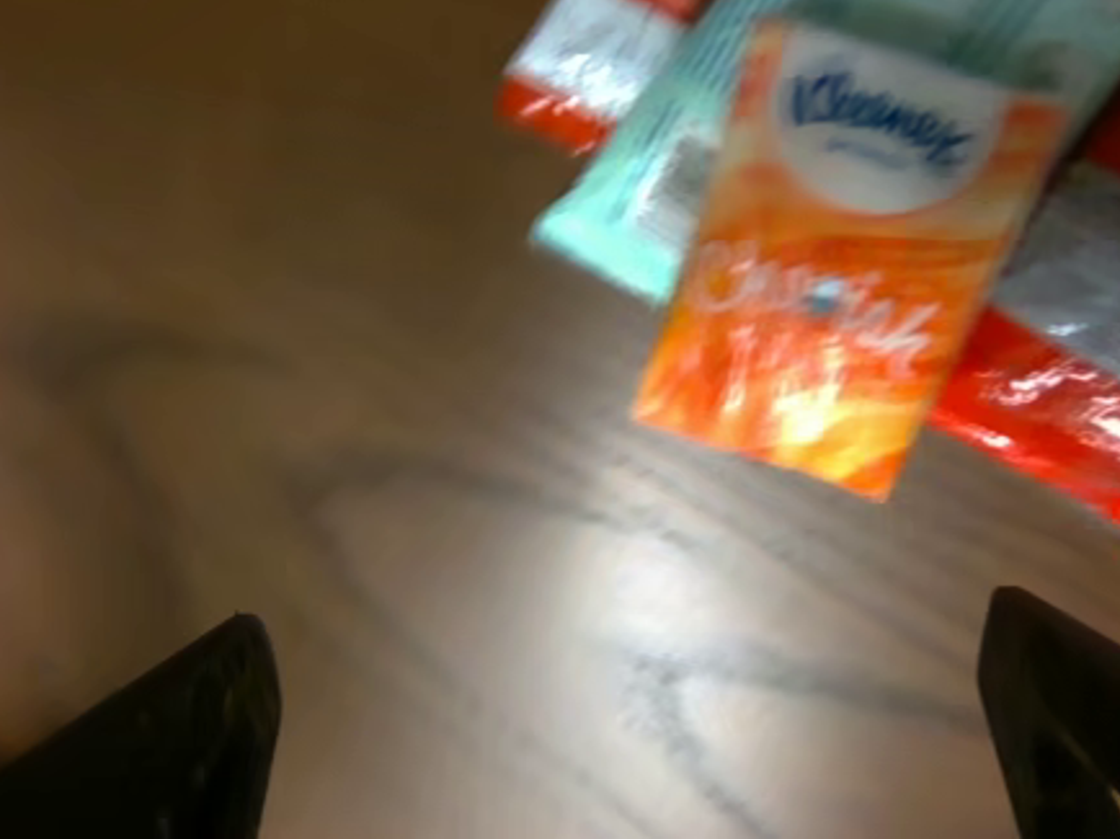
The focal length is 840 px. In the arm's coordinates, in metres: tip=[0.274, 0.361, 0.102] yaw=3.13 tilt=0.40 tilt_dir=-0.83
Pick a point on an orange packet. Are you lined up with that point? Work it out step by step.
Orange packet: pixel (889, 153)
Going straight down, the gripper lands at: (738, 452)
Offset right in the image ≈ 0.029 m
Offset up in the image ≈ 0.063 m
Image right, in the arm's axes = (cos(yaw), sin(yaw)) = (cos(3.13), sin(3.13)) = (-1.000, 0.012)
Image up, in the arm's axes = (-sin(yaw), cos(yaw)) = (-0.012, -1.000)
Move = offset right · image right + offset up · image up = 0.029 · (-1.000, 0.012) + 0.063 · (-0.012, -1.000) = (-0.030, -0.063) m
New position = tip + move = (0.274, 0.361) + (-0.030, -0.063) = (0.244, 0.298) m
Length of the move = √((-0.030)² + (-0.063)²) = 0.070 m
Lined up (within 0.02 m)? 0.070 ≥ 0.02, so no
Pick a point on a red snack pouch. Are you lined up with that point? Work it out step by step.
Red snack pouch: pixel (592, 55)
Going straight down, the gripper lands at: (738, 452)
Offset right in the image ≈ -0.031 m
Offset up in the image ≈ 0.090 m
Image right, in the arm's axes = (cos(yaw), sin(yaw)) = (cos(3.13), sin(3.13)) = (-1.000, 0.012)
Image up, in the arm's axes = (-sin(yaw), cos(yaw)) = (-0.012, -1.000)
Move = offset right · image right + offset up · image up = -0.031 · (-1.000, 0.012) + 0.090 · (-0.012, -1.000) = (0.030, -0.090) m
New position = tip + move = (0.274, 0.361) + (0.030, -0.090) = (0.304, 0.271) m
Length of the move = √(0.030² + (-0.090)²) = 0.095 m
Lined up (within 0.02 m)? 0.095 ≥ 0.02, so no
